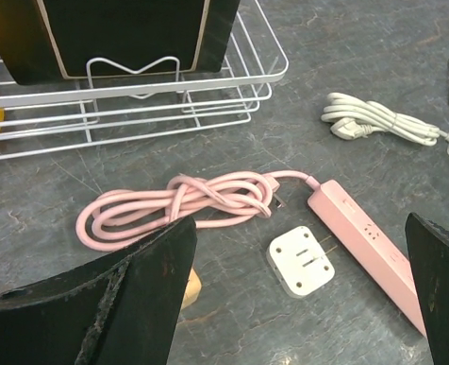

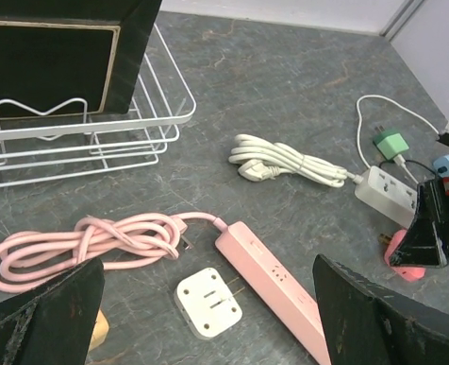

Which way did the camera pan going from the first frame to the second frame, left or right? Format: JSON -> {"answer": "right"}
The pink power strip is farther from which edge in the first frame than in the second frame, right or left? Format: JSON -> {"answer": "left"}
